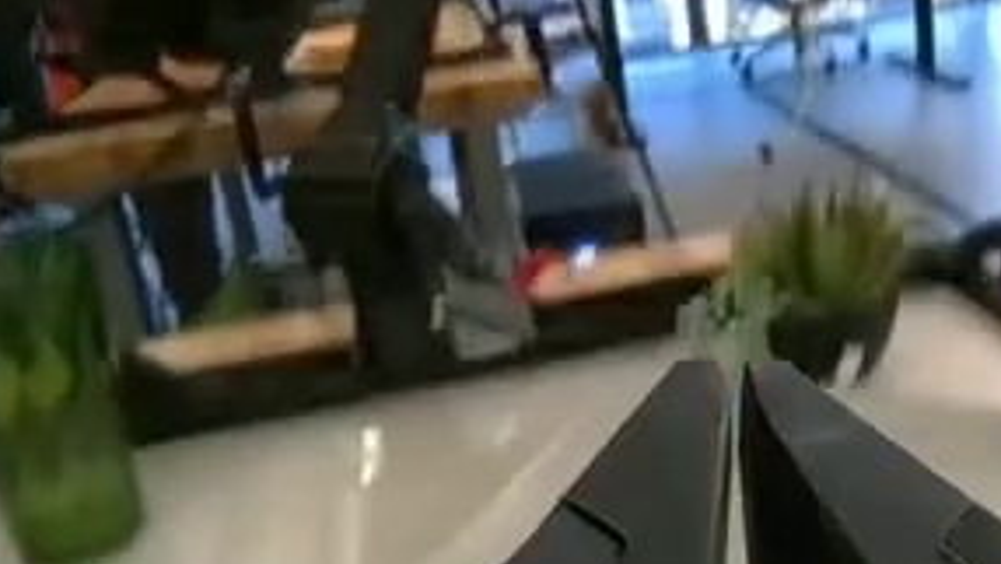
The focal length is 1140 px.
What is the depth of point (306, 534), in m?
0.572
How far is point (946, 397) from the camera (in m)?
0.621
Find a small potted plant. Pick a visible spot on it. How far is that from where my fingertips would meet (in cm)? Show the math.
Where the fingertips would meet: at (752, 418), depth ~ 10.9 cm
Small potted plant: at (827, 246), depth ~ 60.4 cm
Ahead = object depth - fingertip depth = 60.4 - 10.9 = 49.5 cm
Right of the fingertips ~ 8.8 cm
Down from the fingertips ~ -0.7 cm
Distance = sqrt(ahead**2 + right**2 + down**2) = sqrt(49.5**2 + 8.8**2 + (-0.7)**2) = 50.3 cm
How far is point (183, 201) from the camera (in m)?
1.744
